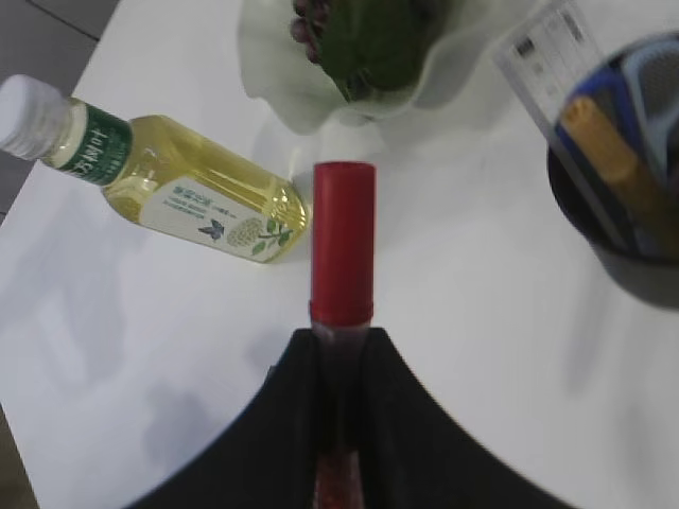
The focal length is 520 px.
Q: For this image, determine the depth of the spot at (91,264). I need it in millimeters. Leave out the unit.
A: 553
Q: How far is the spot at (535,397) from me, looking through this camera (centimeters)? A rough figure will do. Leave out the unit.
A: 28
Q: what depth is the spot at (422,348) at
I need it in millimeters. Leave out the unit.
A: 321
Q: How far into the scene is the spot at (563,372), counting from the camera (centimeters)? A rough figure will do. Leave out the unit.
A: 27
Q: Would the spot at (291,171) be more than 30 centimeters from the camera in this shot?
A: Yes.
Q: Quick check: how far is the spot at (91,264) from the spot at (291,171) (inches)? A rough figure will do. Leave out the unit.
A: 11
